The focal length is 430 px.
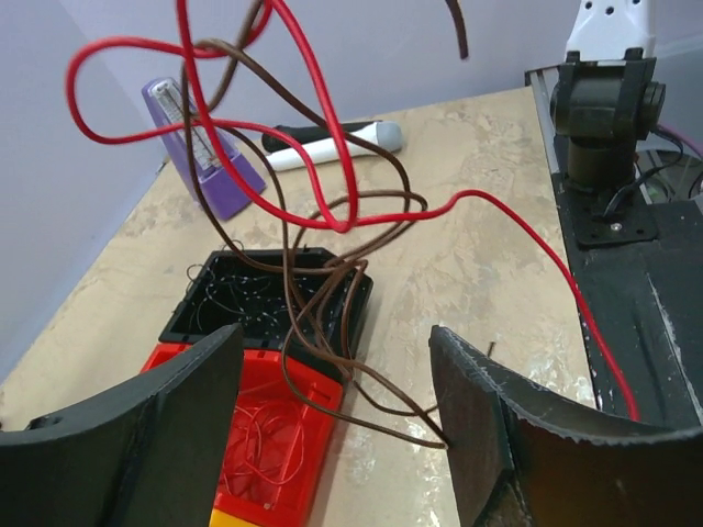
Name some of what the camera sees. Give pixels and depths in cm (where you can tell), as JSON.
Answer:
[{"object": "red bin", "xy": [264, 428], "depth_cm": 39.4}, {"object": "wires", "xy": [330, 209]}, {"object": "purple metronome", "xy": [198, 154]}]

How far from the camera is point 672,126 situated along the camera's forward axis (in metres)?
0.508

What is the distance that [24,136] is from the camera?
0.653 meters

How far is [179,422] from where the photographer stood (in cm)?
9.4

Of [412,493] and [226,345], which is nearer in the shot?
[226,345]

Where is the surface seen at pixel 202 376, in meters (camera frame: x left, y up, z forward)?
(0.040, -0.028, 0.109)

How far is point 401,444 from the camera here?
35.5 cm

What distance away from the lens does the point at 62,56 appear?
0.720 m

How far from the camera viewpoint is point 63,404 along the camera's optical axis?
0.503 meters

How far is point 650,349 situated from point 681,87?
16.20 inches

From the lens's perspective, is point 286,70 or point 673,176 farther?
point 286,70

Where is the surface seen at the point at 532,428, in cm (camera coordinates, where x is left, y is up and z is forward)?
(-2.7, -2.5, 6.6)

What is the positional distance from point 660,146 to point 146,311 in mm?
672

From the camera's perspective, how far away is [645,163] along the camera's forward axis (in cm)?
48.2

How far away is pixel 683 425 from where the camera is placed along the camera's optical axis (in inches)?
11.78

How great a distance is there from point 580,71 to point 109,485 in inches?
17.23

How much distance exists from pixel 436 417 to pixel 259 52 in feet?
2.151

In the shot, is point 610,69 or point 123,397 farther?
point 610,69
